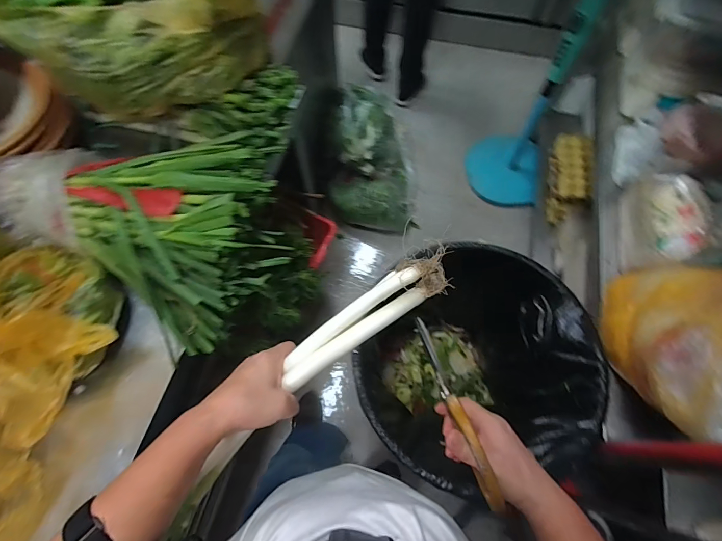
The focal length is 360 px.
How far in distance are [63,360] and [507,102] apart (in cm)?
203.9

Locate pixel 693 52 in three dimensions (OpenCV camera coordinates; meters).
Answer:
(0.951, -0.624, 1.033)

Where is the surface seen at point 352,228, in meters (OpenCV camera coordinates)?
(-0.043, -0.211, 1.833)

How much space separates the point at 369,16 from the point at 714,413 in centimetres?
204.5

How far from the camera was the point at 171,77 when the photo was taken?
677mm

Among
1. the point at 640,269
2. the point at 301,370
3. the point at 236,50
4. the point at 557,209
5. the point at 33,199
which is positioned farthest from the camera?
the point at 557,209

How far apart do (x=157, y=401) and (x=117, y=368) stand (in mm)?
111

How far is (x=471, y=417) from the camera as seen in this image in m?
0.403

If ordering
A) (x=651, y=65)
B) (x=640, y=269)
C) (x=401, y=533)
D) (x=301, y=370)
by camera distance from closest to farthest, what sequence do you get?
(x=401, y=533), (x=301, y=370), (x=640, y=269), (x=651, y=65)

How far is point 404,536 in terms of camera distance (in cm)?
33.4

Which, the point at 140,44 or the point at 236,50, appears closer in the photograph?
the point at 140,44

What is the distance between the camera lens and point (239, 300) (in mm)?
641

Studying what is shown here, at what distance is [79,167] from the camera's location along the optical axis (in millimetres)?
650

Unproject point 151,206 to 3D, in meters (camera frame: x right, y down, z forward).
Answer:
(-0.341, -0.105, 0.586)

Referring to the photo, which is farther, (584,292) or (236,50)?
(584,292)

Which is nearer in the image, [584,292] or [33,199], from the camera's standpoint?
[33,199]

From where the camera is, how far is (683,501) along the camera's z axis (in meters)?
0.559

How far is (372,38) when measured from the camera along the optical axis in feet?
6.335

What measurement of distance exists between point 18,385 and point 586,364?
2.977 feet

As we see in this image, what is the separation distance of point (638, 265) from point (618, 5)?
0.988 meters

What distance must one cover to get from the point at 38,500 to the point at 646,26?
5.855 ft

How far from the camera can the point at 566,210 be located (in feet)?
4.485

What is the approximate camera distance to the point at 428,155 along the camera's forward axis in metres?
2.109
